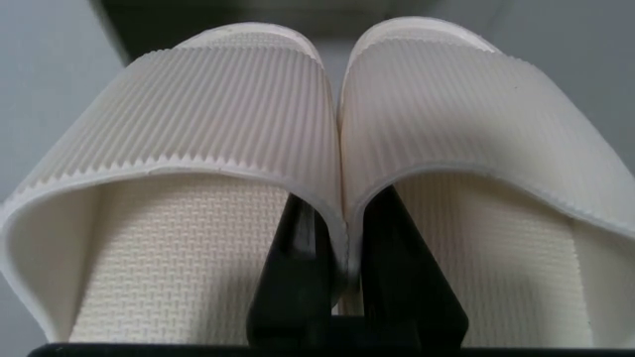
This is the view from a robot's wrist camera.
- Depth estimate for the point at [258, 31], please. In cm, please.
= 16.5
- Say how far the point at [258, 31] is from the point at [475, 21]. In cm, please.
= 15.1
- Please report the distance between the lens and the point at [475, 21]. In cm, please.
= 21.8
